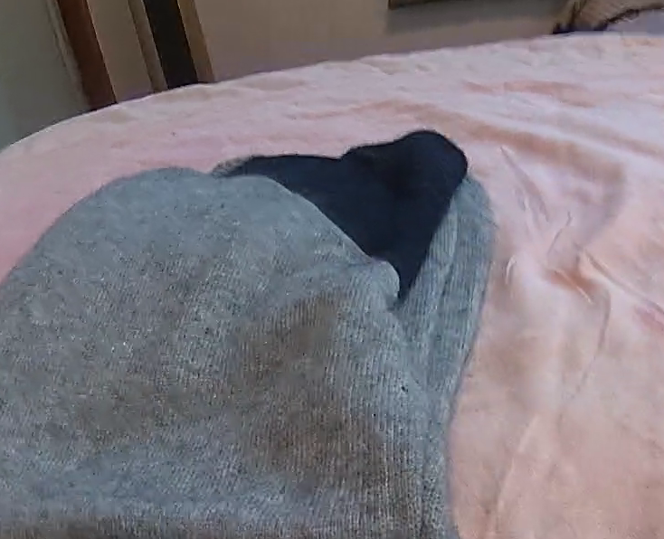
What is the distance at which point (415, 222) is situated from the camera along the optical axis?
24.6 centimetres

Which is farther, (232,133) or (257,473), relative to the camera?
(232,133)

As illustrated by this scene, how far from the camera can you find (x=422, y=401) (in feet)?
0.49

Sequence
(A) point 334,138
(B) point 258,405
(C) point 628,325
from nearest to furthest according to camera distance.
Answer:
1. (B) point 258,405
2. (C) point 628,325
3. (A) point 334,138

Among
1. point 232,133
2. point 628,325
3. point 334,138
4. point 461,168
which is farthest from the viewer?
point 232,133

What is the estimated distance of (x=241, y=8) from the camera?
1423 millimetres

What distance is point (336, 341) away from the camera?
17.1cm

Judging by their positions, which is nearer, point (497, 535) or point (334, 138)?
point (497, 535)

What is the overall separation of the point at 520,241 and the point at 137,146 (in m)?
0.41

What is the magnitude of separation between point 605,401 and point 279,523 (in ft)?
0.33

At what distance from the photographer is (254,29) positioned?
4.724ft

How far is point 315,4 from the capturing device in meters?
1.39

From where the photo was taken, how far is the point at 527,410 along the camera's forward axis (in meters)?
0.18

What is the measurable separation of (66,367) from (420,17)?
132.8cm

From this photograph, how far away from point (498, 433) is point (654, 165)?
0.20 m

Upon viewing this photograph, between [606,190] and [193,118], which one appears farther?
[193,118]

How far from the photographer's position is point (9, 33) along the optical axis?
50.46 inches

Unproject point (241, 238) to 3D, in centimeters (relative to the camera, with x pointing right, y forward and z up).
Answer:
(-3.1, 23.6, 1.1)

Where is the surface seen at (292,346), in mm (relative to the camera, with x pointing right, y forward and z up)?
(-11, 183, -21)

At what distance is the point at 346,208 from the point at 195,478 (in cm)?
13.3

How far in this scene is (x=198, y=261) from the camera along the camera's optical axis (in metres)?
0.23

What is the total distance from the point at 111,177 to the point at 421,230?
13.57 inches

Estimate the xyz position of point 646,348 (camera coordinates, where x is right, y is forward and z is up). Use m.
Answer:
(0.096, 0.190, -0.022)
